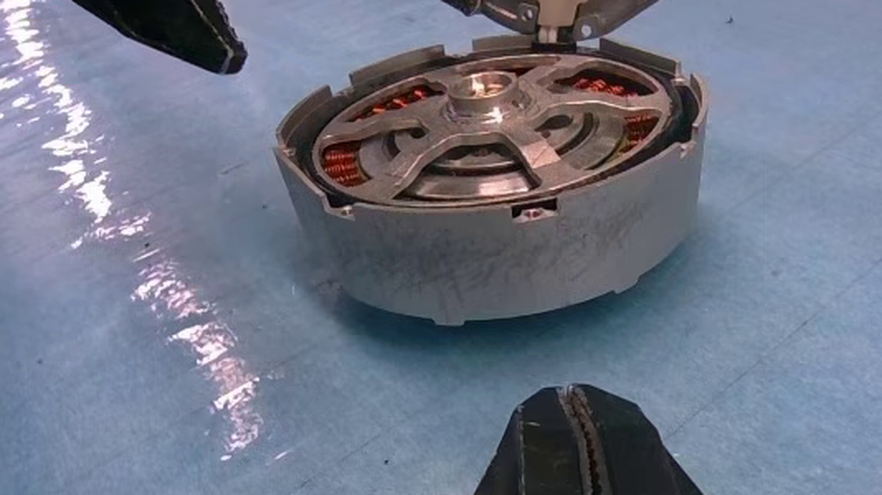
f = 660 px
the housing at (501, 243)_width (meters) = 0.092
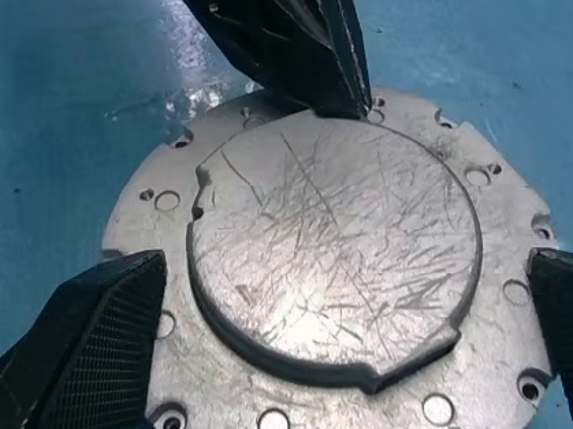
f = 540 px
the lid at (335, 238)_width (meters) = 0.055
